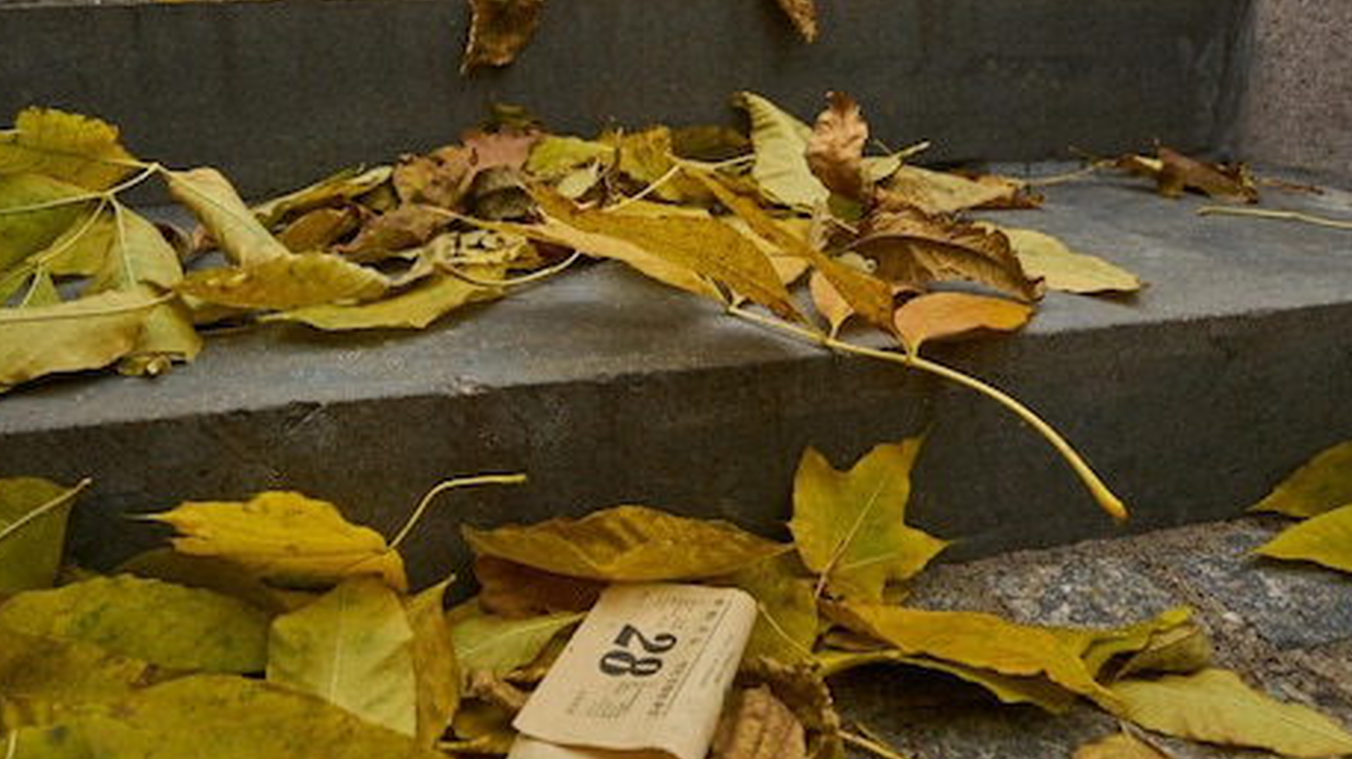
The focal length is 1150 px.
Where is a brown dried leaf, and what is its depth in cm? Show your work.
Pixel: (940, 252)
Endpoints: (863, 231), (1040, 284)
Apparent size = √((1040 - 863)² + (284 - 231)²) = 185 px
Physical size ≈ 9.0 cm
Distance from the camera = focal length × physical size / apparent size = 1150 × 9.0 / 185 = 55.9 cm
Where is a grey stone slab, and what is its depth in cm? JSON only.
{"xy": [408, 72], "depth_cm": 81.5}
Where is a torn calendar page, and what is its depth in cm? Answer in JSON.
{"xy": [639, 689], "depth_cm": 41.0}
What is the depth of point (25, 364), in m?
0.481
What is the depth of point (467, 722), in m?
0.418
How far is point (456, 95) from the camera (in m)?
0.829
